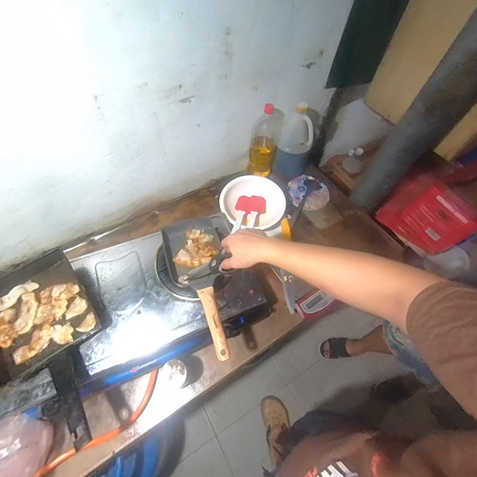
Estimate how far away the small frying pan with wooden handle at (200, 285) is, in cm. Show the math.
Edge pixels: (193, 219), (221, 361)
True size ~ 36.8 cm
Size in pixels = sqrt((221 - 193)**2 + (361 - 219)**2) = 145 px
Focal length ~ 250 px
Depth = focal length * true size / size in pixels = 250 * 36.8 / 145 = 63.4 cm
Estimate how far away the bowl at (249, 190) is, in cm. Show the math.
Edge pixels: (218, 202), (286, 202)
True size ~ 24.5 cm
Size in pixels = 286 - 218 = 68 px
Depth = focal length * true size / size in pixels = 250 * 24.5 / 68 = 90.1 cm
